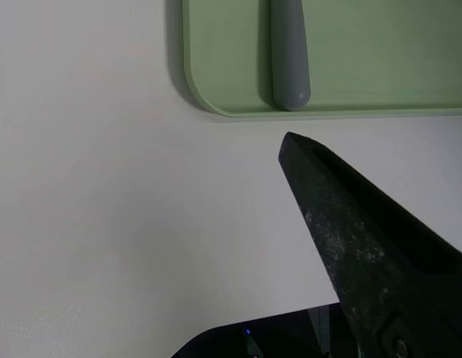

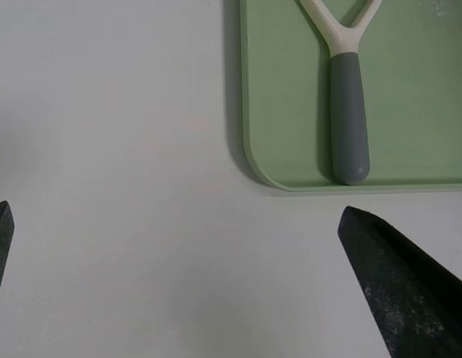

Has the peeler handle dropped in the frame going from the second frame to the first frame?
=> no
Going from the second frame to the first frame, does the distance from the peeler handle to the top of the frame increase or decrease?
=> decrease
